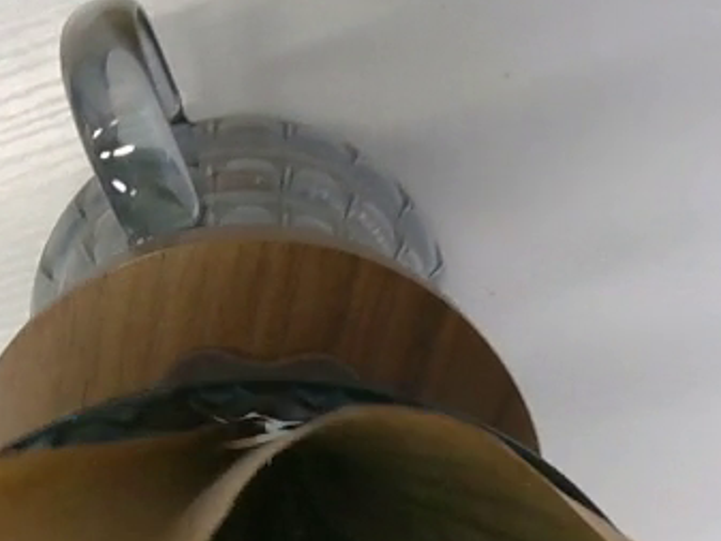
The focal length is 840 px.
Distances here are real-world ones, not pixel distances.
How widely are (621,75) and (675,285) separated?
6.4cm

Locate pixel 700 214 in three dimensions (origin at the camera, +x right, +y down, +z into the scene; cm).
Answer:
(9.8, -1.5, 25.3)

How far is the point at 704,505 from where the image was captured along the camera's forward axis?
0.275m

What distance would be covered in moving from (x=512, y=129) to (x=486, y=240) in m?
0.031

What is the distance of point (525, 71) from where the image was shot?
0.236 metres

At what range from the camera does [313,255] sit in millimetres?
123

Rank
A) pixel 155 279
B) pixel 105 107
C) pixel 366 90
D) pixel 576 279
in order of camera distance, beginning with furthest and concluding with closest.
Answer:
pixel 576 279, pixel 366 90, pixel 105 107, pixel 155 279

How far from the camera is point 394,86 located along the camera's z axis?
0.232 metres

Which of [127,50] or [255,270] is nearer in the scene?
[255,270]

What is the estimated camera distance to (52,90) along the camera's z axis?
8.65 inches

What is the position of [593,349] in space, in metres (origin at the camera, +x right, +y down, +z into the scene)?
(0.070, 0.024, 0.257)

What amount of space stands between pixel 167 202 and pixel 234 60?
0.300 ft

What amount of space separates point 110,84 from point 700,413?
0.208 meters

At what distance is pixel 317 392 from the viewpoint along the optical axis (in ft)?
0.397

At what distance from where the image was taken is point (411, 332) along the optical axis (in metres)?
0.128

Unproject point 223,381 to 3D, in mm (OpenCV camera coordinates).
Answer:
(-20, 16, 118)

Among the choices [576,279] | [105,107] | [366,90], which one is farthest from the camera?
[576,279]

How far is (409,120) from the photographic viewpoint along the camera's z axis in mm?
235

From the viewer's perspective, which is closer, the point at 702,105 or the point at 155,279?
the point at 155,279

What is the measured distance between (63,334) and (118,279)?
0.012 metres

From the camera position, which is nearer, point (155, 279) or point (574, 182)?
point (155, 279)

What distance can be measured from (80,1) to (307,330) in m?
0.137

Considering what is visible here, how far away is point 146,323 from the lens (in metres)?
0.120
